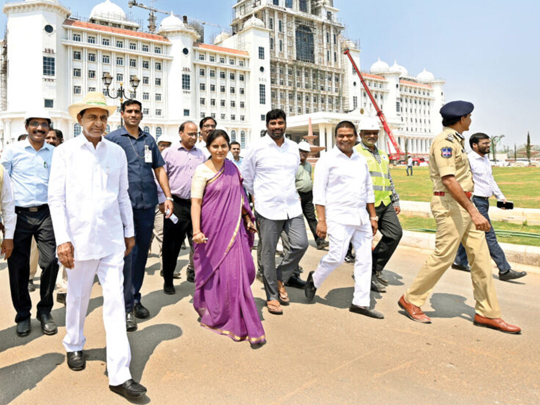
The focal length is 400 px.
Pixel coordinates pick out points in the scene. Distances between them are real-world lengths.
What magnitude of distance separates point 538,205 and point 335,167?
9.89 meters

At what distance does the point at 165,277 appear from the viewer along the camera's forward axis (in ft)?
15.9

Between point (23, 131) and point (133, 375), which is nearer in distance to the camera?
point (133, 375)

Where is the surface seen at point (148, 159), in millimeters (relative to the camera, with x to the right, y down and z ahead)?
(-1254, -440, 4067)

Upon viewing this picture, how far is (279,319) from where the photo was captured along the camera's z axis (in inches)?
156

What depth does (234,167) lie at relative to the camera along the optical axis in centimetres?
400

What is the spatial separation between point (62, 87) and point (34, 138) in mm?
47594

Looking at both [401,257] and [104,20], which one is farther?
[104,20]

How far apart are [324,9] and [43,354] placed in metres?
78.0

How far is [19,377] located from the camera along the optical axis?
2.71 meters

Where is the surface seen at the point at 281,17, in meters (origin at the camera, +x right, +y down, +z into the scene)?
(1.86, -30.10, 65.39)

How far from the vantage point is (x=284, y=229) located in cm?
456

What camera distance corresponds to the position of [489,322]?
3.74 metres

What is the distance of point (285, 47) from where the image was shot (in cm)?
6621

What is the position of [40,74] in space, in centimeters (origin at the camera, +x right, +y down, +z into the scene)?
(-2525, -1409, 4237)

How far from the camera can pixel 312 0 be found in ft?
237

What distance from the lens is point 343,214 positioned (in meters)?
4.24

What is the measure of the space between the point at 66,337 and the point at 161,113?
52.7 metres

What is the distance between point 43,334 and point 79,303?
1069mm

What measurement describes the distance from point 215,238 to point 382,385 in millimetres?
1815

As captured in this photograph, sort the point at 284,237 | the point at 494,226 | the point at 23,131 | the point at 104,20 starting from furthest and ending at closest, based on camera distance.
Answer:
the point at 104,20, the point at 23,131, the point at 494,226, the point at 284,237

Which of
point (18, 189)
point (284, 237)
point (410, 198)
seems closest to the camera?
point (18, 189)

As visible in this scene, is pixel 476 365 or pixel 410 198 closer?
pixel 476 365
